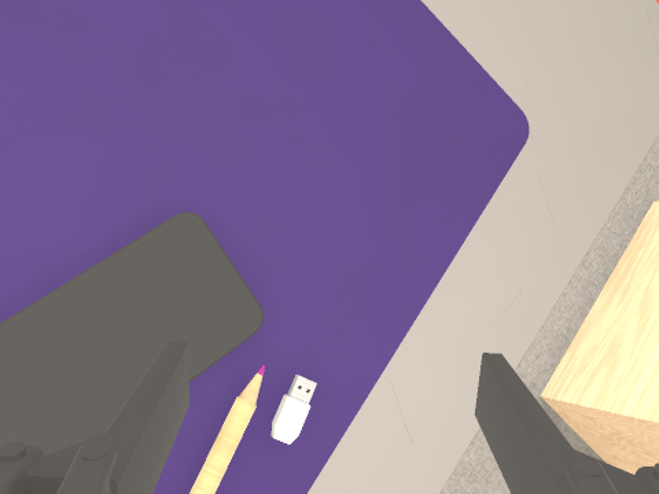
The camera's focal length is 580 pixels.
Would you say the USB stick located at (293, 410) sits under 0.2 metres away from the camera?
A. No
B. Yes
A. No
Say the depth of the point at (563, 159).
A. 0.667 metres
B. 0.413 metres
B. 0.413 metres
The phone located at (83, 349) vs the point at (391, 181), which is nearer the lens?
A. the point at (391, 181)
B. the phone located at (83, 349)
B. the phone located at (83, 349)
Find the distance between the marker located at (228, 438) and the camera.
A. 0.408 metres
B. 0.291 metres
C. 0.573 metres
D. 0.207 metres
B. 0.291 metres
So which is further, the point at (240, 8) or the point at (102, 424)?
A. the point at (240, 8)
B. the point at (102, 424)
A. the point at (240, 8)
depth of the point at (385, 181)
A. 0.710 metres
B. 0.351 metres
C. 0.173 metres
B. 0.351 metres
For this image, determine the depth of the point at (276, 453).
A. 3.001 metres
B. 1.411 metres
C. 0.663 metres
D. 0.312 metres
D. 0.312 metres
